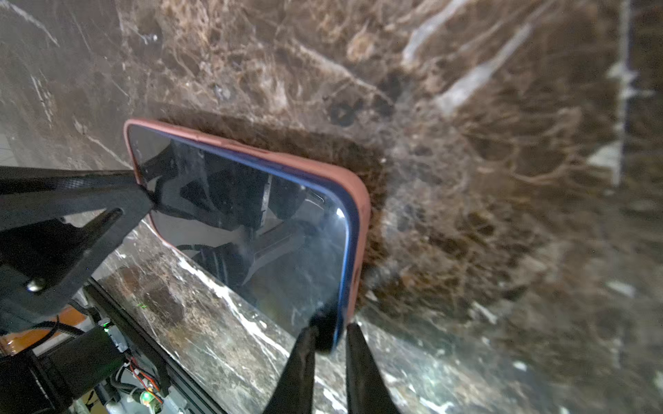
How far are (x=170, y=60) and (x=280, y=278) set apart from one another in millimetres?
113

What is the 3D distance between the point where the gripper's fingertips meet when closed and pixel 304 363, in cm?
2.5

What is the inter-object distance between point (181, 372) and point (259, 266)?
26.3cm

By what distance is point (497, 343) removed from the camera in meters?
0.077

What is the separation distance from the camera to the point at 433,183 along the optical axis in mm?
72

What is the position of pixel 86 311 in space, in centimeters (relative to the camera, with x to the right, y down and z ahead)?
(-36.5, 14.7, 34.3)

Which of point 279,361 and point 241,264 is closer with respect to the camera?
point 241,264

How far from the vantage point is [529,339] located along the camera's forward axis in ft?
0.235

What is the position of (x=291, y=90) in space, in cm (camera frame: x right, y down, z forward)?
(-1.5, -4.0, 8.6)

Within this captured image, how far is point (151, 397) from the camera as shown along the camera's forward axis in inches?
11.21

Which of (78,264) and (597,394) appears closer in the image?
(597,394)

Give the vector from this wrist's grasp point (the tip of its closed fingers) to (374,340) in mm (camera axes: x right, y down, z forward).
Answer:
(20, 6, 9)

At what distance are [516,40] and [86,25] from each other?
221 millimetres

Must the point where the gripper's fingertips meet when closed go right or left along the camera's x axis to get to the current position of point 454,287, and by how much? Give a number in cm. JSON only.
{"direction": "right", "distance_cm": 4.3}

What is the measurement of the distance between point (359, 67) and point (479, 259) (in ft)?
0.220

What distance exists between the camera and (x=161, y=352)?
11.04 inches

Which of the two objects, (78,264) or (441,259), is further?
(78,264)

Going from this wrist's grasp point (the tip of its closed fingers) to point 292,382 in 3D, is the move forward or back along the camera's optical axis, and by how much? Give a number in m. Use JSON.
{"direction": "back", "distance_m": 0.030}

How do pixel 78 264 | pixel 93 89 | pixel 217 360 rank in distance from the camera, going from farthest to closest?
pixel 217 360
pixel 93 89
pixel 78 264

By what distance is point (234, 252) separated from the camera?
0.110 m

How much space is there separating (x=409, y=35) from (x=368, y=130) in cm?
2.6

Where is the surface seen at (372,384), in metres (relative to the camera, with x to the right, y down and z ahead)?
(0.011, 0.046, 0.064)

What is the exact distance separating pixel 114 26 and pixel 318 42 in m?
0.134

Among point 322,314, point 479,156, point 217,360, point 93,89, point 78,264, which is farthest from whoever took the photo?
point 217,360

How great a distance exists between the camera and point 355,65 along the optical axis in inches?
2.85

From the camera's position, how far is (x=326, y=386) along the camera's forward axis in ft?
0.434

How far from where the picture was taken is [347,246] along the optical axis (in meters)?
0.074
